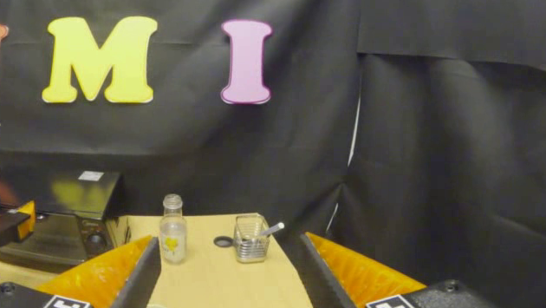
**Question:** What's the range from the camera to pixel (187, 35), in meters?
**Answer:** 0.743

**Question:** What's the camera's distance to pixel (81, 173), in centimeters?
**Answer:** 54.4

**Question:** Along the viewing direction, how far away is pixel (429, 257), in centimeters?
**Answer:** 71.5

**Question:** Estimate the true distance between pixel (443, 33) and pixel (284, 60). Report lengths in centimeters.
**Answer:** 54.8

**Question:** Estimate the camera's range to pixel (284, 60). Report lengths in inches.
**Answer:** 34.5

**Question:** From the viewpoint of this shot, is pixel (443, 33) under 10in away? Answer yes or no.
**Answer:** No.

